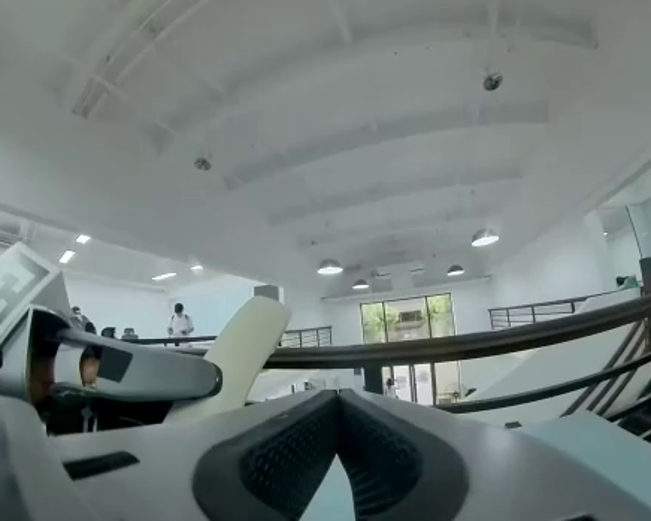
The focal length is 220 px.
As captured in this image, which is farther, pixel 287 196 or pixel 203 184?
pixel 287 196

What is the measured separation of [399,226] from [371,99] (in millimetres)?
3356

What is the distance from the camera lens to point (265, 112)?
8.812 ft

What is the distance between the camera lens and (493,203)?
14.352 feet

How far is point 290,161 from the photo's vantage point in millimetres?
3659

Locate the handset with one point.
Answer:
(241, 341)

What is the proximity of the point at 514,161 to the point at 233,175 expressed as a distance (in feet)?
17.071

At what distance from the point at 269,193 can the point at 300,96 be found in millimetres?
2137

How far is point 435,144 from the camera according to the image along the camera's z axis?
10.777ft

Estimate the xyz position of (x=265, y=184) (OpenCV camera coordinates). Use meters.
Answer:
(-1.135, -1.429, 4.103)

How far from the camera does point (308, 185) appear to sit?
4328 mm

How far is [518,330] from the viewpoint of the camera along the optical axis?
540 mm

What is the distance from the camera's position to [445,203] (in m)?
4.644

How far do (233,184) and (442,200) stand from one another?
169.98 inches

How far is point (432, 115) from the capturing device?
2776 millimetres

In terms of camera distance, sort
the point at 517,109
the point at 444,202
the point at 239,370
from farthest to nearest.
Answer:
the point at 444,202 → the point at 517,109 → the point at 239,370

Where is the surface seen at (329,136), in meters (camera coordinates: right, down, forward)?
(0.038, -1.882, 3.218)

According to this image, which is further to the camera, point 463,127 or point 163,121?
point 463,127
